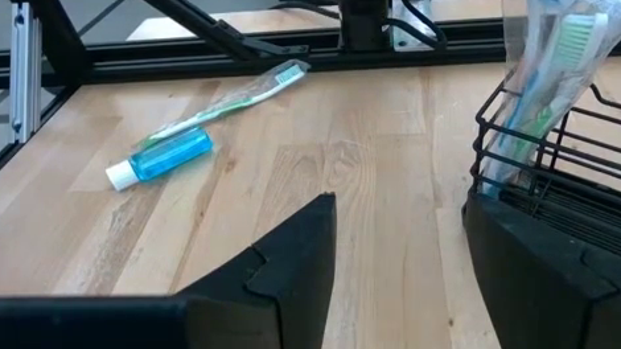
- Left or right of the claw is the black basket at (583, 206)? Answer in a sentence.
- To grasp the black basket, the jaws have to slide right.
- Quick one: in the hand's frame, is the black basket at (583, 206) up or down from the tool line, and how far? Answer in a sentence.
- In gripper coordinates, the vertical correction needed to align with the black basket at (583, 206) is 3.9 inches down.
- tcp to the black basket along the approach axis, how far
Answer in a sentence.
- For the fingertips to be even with the black basket, the arm must advance 6.7 inches.
